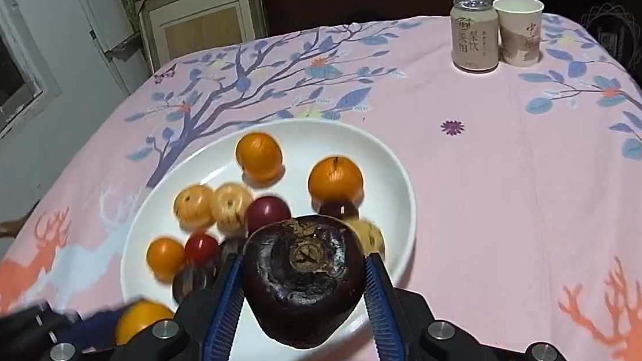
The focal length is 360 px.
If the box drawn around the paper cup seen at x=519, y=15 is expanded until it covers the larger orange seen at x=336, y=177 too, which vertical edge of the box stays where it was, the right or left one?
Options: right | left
right
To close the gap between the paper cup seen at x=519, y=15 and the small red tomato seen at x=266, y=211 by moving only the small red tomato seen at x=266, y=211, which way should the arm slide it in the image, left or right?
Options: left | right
right
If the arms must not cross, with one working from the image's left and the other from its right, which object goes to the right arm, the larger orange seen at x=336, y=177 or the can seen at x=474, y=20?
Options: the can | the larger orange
the can
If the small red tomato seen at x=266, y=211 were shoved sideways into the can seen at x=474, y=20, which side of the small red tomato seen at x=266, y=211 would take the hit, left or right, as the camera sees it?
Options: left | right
right
